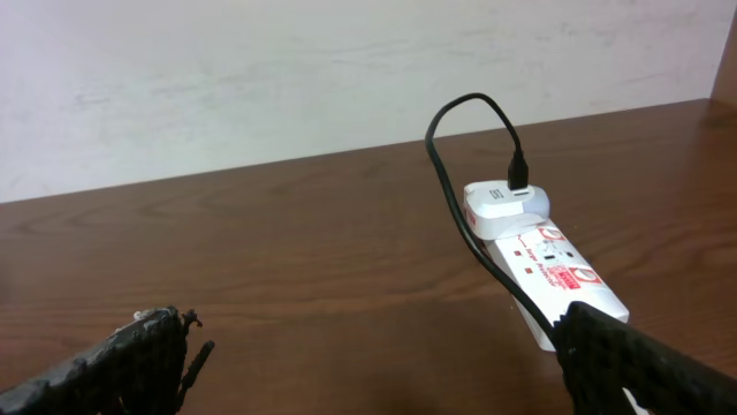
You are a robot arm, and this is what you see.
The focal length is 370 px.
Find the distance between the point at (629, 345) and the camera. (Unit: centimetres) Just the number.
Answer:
7.2
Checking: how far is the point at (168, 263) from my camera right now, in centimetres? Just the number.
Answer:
42.0
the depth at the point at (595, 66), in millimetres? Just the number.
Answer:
559
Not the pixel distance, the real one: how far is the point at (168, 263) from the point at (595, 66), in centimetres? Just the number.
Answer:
64.9
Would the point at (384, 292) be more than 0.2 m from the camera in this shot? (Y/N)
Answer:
Y.
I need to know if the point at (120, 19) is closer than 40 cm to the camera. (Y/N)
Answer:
N.
